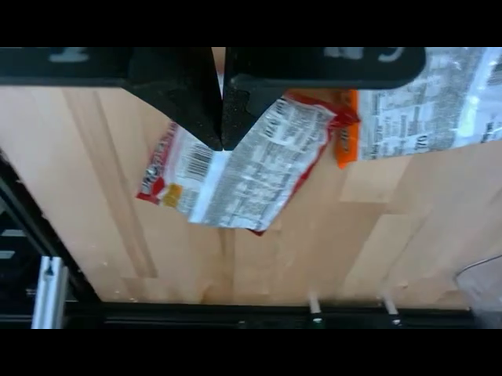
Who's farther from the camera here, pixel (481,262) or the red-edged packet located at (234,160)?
pixel (481,262)
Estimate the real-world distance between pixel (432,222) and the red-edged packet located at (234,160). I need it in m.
about 0.223m
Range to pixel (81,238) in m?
about 0.276m
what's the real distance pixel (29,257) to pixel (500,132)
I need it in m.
about 0.569m
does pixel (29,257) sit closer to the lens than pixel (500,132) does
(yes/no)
no
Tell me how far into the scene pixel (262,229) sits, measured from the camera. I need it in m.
about 0.218m
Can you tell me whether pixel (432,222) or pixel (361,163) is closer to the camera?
pixel (361,163)
